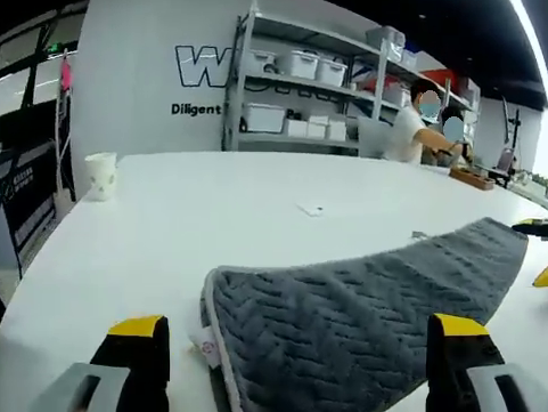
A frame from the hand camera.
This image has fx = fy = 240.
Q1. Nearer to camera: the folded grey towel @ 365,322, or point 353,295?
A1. The folded grey towel @ 365,322

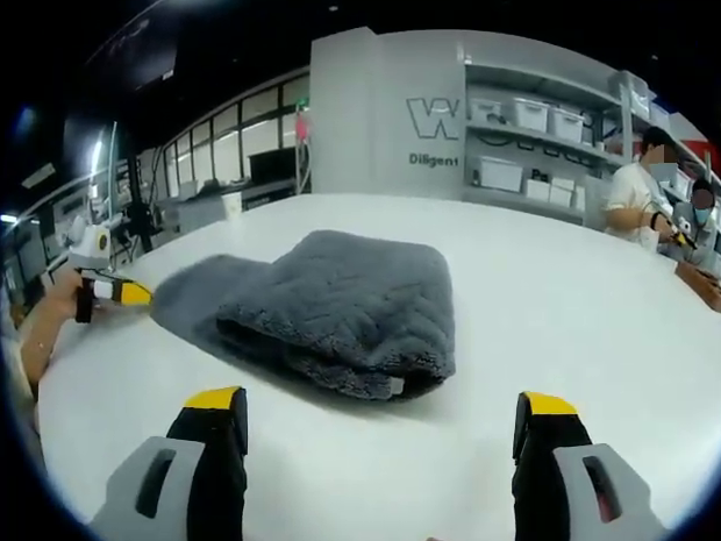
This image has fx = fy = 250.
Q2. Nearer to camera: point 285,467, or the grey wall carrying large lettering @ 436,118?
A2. Point 285,467

